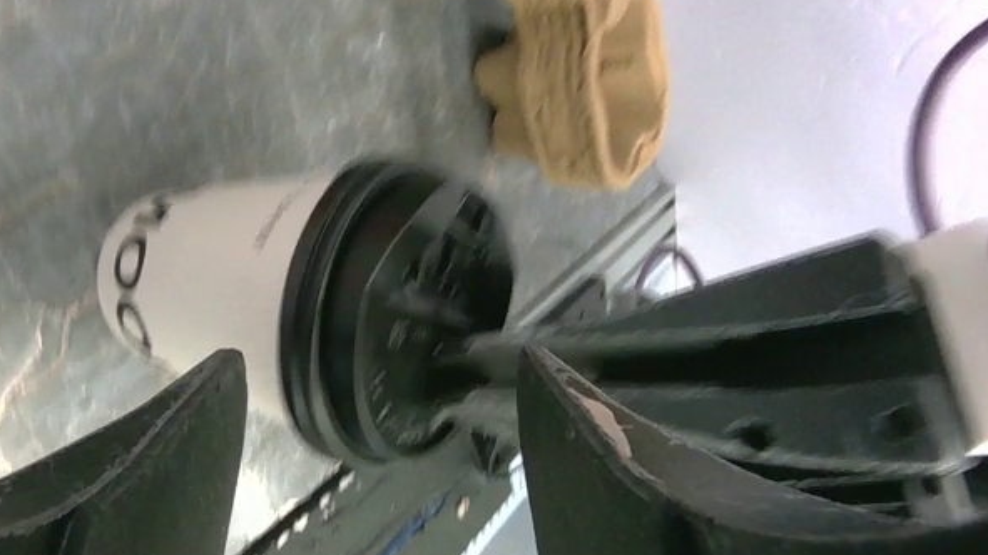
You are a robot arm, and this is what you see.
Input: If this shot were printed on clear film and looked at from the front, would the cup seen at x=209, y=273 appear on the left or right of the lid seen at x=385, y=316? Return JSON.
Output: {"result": "left"}
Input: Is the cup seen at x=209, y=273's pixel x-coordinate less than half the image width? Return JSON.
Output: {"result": "yes"}
